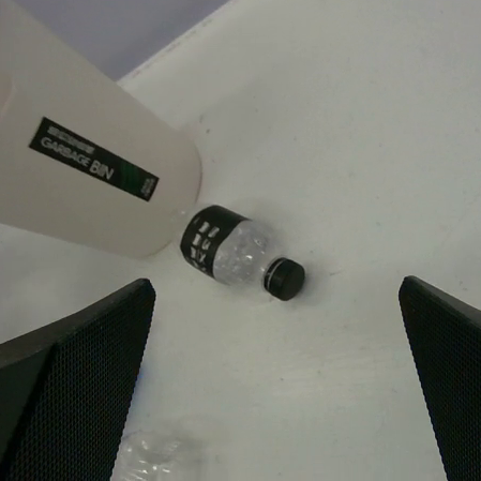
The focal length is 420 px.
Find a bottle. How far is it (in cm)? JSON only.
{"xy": [233, 247], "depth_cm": 33.7}
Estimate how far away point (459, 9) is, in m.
0.354
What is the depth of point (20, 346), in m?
0.088
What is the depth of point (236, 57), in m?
0.514
